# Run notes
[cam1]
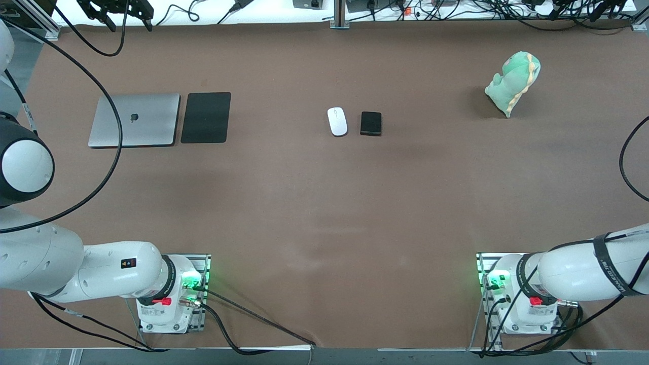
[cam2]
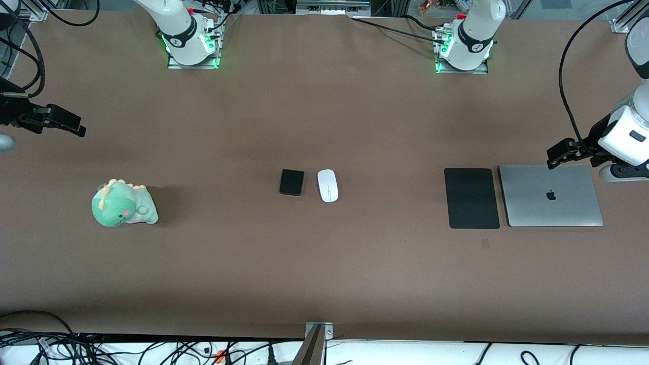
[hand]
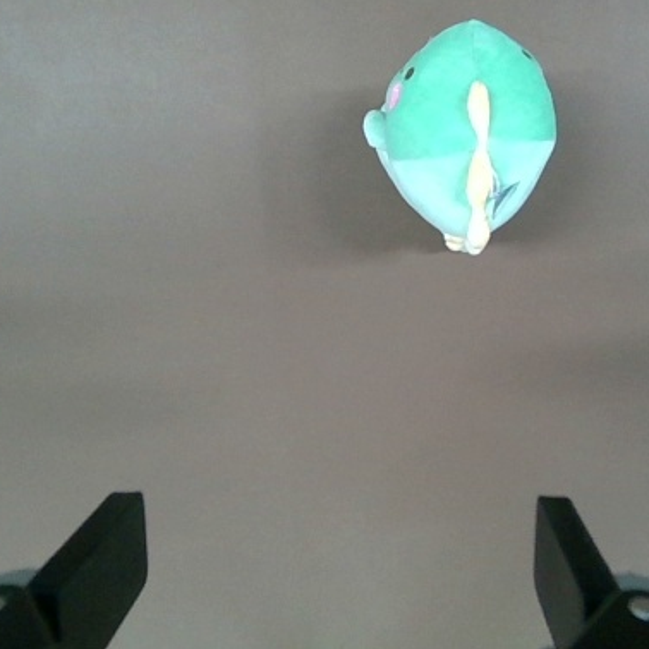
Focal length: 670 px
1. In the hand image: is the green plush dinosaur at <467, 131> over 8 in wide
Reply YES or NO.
NO.
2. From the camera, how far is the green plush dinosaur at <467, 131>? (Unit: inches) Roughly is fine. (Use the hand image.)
14 in.
